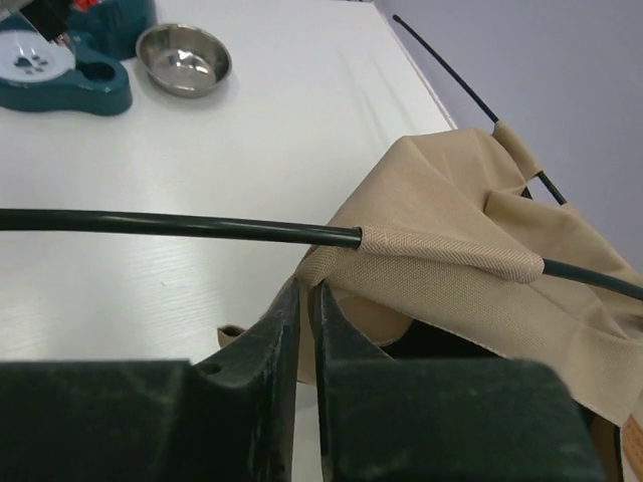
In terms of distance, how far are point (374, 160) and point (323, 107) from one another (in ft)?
0.37

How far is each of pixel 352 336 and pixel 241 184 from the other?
0.42 metres

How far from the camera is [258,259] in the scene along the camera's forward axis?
0.45 m

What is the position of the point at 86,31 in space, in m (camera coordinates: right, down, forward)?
(-0.286, -0.255, 0.469)

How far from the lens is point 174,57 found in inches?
21.11

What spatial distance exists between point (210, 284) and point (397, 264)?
302 millimetres

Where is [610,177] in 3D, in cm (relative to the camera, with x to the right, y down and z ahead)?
(37.2, -8.6, 50.7)

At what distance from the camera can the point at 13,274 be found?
1.180 feet

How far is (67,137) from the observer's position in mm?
437

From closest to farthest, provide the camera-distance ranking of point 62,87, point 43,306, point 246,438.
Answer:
point 246,438 < point 43,306 < point 62,87

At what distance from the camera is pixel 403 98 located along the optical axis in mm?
670

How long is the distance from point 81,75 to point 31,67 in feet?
0.19

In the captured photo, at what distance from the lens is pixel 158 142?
0.47 meters

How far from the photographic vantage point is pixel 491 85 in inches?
24.70

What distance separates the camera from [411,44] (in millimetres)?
750

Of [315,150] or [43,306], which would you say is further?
[315,150]

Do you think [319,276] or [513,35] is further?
[513,35]
